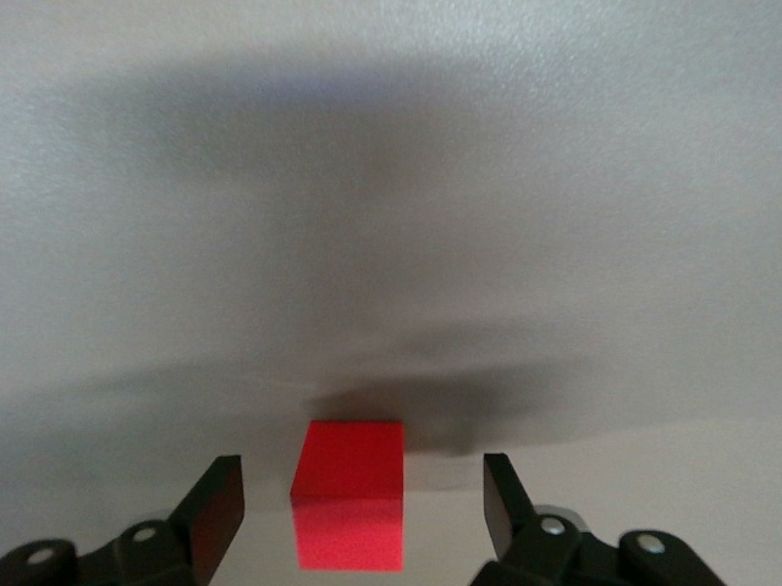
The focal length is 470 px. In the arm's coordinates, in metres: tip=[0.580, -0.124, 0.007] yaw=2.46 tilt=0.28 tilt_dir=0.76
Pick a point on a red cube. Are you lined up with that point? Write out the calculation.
Red cube: pixel (350, 510)
Where the gripper would land: (362, 467)
Gap right in the image ≈ -0.003 m
Gap up in the image ≈ -0.001 m
Image right, in the arm's axes = (cos(yaw), sin(yaw)) = (cos(2.46), sin(2.46)) = (-0.777, 0.630)
Image up, in the arm's axes = (-sin(yaw), cos(yaw)) = (-0.630, -0.777)
Move = gap right × image right + gap up × image up = -0.003 × (-0.777, 0.630) + (-0.001) × (-0.630, -0.777) = (0.003, -0.001) m
Goal = tip + move = (0.580, -0.124) + (0.003, -0.001) = (0.583, -0.125) m
Length of the move = √(0.003² + (-0.001)²) = 0.003 m
Lined up (within 0.02 m)? 0.003 < 0.02, so yes
